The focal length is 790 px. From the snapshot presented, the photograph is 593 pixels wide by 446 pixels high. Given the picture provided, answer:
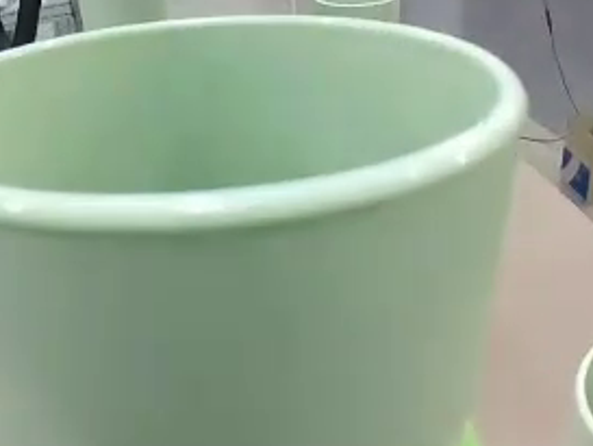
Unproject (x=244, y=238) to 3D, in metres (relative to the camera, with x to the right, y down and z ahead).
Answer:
(-0.004, 0.001, 0.063)

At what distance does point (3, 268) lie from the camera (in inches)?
2.58

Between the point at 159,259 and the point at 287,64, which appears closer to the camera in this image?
the point at 159,259

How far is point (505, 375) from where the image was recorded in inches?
20.73

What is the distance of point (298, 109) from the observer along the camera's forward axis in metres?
0.125

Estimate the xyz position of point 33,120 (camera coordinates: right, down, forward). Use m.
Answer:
(-0.040, -0.015, 0.114)

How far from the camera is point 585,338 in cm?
55.1

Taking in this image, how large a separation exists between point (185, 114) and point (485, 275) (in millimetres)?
62

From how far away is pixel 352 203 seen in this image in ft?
0.214

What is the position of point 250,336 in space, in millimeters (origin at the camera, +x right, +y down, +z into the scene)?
(-4, 10, 68)

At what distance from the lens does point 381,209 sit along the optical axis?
0.067 m

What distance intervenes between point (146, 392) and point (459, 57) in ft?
0.196

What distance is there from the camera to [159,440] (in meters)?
0.074

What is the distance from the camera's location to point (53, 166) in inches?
4.63

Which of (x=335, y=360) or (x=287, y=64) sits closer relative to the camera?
(x=335, y=360)

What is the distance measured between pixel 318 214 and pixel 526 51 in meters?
3.841

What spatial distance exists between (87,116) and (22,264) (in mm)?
60

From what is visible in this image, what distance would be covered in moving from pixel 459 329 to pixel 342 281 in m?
0.021

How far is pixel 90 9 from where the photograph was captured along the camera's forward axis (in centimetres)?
59.0
